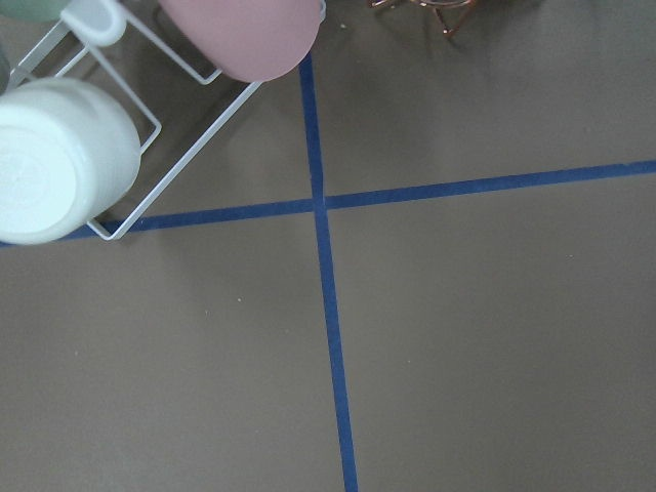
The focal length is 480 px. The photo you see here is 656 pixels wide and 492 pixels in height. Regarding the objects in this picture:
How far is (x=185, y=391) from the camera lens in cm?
35.6

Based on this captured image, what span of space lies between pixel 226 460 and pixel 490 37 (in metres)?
0.373

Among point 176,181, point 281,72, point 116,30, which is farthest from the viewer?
point 176,181

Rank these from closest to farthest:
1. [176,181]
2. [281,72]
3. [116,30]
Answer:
[116,30] → [281,72] → [176,181]

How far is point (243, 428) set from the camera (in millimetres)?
358

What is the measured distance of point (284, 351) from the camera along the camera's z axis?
0.357 m

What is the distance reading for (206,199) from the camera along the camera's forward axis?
352 millimetres

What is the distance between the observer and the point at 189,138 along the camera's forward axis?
1.145 ft

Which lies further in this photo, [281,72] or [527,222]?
[527,222]

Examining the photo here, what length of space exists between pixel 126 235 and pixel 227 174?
86 mm

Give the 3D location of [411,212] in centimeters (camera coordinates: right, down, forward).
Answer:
(6.2, -2.7, 35.6)

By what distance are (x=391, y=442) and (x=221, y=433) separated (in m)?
0.128

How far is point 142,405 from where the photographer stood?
14.00 inches

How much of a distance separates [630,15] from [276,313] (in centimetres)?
34.7

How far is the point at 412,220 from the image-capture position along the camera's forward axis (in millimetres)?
356

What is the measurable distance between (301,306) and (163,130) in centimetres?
16.4

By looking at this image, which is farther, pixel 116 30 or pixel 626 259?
pixel 626 259

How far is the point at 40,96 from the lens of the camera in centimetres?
20.4

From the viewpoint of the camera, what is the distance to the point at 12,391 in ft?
1.157

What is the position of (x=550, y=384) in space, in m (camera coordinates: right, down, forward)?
(0.170, 0.104, 0.363)

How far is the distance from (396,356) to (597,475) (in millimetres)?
183

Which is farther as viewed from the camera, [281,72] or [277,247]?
[277,247]

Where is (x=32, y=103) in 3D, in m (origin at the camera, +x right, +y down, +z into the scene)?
(-0.122, -0.060, 0.195)
